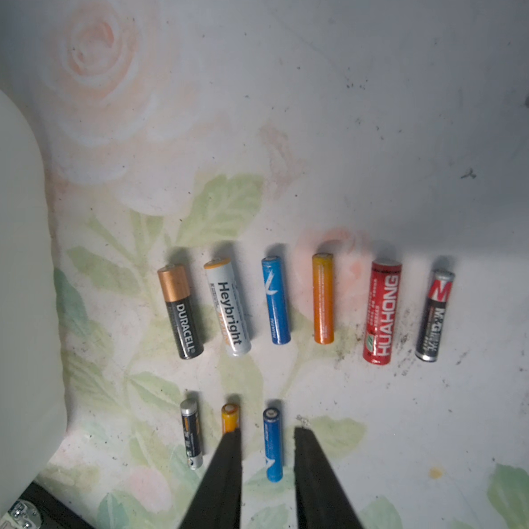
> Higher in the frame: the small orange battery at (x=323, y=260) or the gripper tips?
The small orange battery at (x=323, y=260)
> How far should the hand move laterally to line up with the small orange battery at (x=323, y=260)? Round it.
Right: 0.03 m
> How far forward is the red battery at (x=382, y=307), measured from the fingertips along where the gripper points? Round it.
Approx. 0.06 m
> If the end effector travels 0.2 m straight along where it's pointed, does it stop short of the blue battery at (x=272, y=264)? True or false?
False
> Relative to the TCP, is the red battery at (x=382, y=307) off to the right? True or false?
True
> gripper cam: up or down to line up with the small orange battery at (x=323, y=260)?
Up
